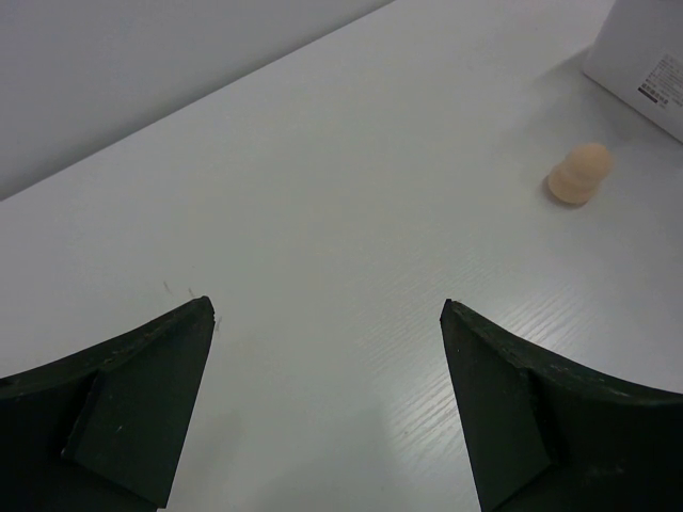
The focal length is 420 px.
The point at (x=343, y=233) and the point at (x=539, y=467): which of them is farther from the lens?
=> the point at (x=343, y=233)
Using depth, how far is the box at (x=646, y=59) from the point at (x=343, y=233)? No need to be exact.
=> It's about 32 centimeters.
Is the box at (x=646, y=59) out past 60 centimeters from the camera? (yes/no)
=> no
How long would a straight line from the point at (x=79, y=93) to the point at (x=286, y=488) be? No need to be exact.
=> 37 centimeters or so.
